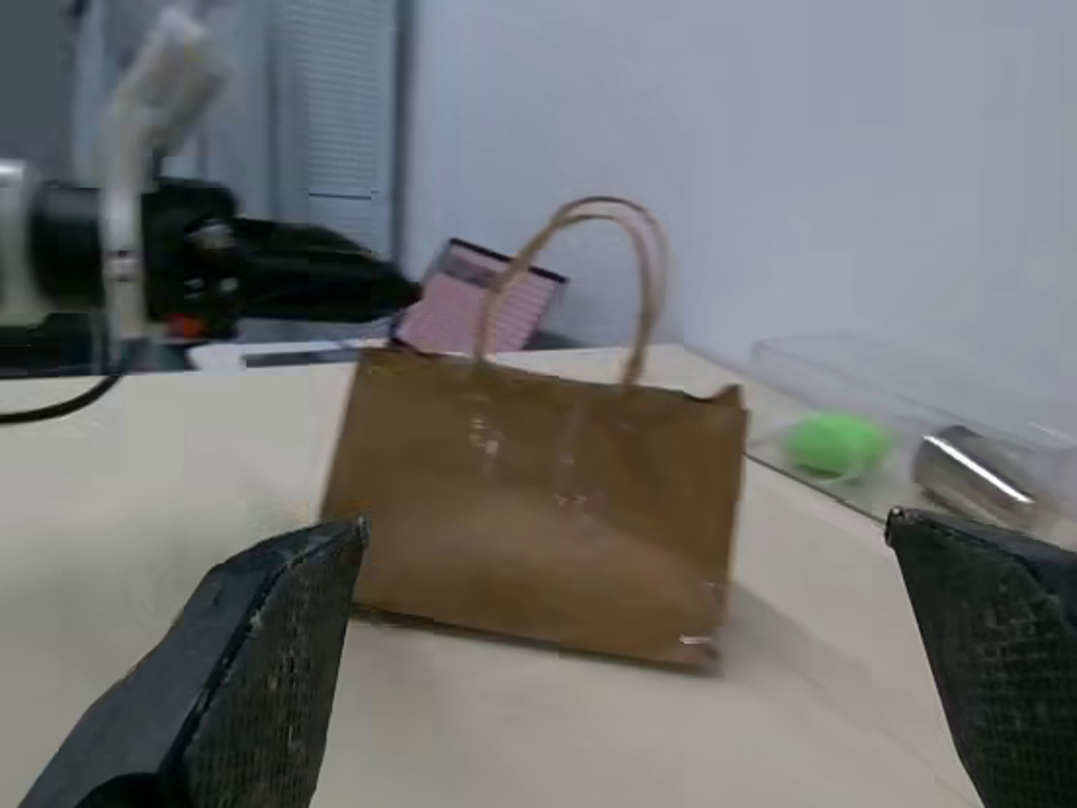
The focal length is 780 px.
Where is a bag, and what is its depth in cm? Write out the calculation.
Pixel: (544, 509)
Endpoints: (354, 382), (741, 449)
Apparent size = √((741 - 354)² + (449 - 382)²) = 393 px
Physical size ≈ 18.8 cm
Distance = focal length × physical size / apparent size = 780 × 18.8 / 393 = 37.3 cm
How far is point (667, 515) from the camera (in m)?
0.376
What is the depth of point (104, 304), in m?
0.293
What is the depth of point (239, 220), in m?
0.304
